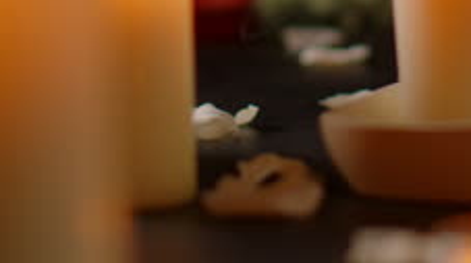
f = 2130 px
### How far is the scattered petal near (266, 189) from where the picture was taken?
75.6 cm

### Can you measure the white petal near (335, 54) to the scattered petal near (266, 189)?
36.1 cm

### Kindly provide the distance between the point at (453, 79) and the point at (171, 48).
10.4 cm

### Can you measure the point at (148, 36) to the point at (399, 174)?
10.5 cm

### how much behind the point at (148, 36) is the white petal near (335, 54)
33.5 cm

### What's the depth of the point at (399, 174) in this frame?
75.6 cm

